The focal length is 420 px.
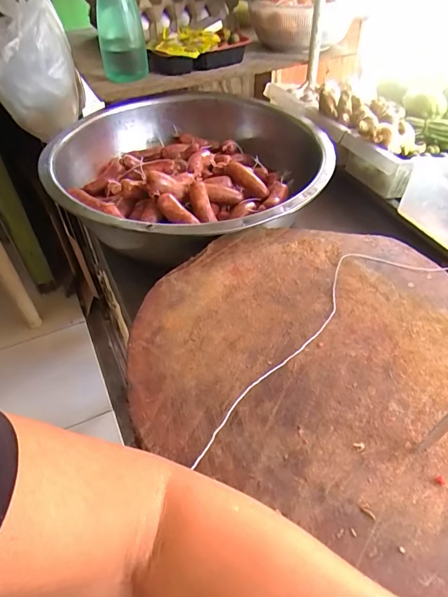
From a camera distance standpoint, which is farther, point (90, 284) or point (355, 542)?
point (90, 284)

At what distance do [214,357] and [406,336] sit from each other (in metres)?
0.199

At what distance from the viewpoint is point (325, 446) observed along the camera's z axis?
13.51 inches

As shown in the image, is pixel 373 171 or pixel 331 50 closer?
pixel 373 171

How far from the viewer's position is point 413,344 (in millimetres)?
419

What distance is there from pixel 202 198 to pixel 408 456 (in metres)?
0.417

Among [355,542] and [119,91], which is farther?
[119,91]

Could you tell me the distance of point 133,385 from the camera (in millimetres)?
386

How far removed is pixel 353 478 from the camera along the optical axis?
1.069 ft

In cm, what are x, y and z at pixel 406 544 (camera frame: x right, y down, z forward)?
(12.9, 17.4, 29.4)

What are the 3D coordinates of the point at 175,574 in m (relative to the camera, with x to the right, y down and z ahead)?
(-0.026, 0.149, 0.225)

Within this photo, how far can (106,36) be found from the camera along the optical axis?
0.873m

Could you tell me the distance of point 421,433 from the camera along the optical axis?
13.88 inches

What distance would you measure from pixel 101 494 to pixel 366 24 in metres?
2.110

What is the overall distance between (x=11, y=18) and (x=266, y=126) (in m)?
0.534

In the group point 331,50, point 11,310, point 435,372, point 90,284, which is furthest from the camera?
point 11,310

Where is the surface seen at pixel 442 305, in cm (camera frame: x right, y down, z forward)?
(23.9, 0.8, 45.5)

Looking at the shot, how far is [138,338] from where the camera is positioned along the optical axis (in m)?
0.423

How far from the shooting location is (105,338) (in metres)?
1.486

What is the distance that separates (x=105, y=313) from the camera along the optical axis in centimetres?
146.4

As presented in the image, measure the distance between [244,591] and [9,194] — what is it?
1.234 meters

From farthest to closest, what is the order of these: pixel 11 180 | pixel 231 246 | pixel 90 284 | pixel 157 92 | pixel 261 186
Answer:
pixel 90 284 → pixel 11 180 → pixel 157 92 → pixel 261 186 → pixel 231 246

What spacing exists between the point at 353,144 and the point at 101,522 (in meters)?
0.654
